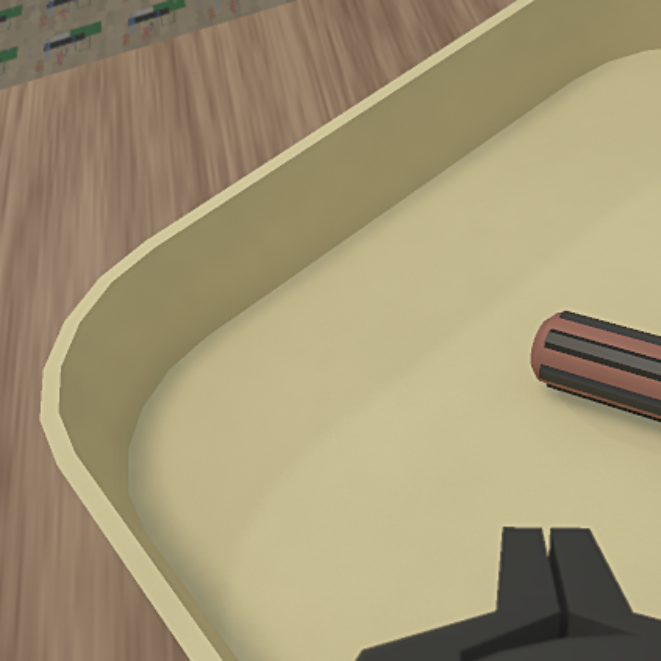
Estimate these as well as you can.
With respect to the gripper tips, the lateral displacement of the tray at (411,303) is 25mm left.
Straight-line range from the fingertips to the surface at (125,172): 355mm.
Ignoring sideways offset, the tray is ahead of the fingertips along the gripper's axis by 213mm.
